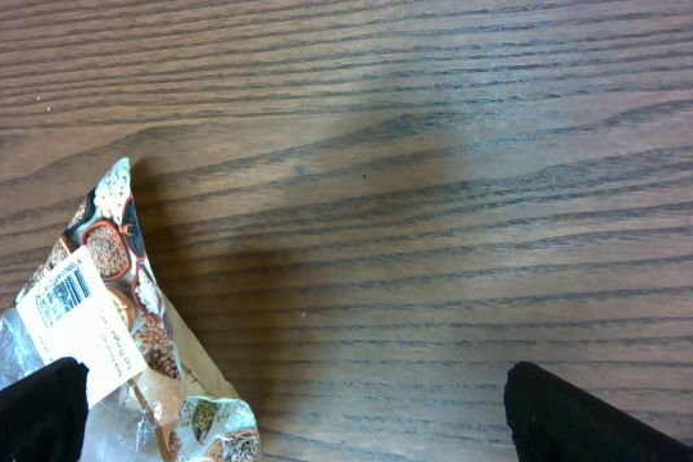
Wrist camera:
**Question:** Trimming one side off the image so that the packet at (172,416) is cut out, which side goes, the left or right?
**Answer:** left

**Question:** If this photo were flipped top-to-bottom, on which side would the packet at (172,416) appear, left or right?
**Answer:** left

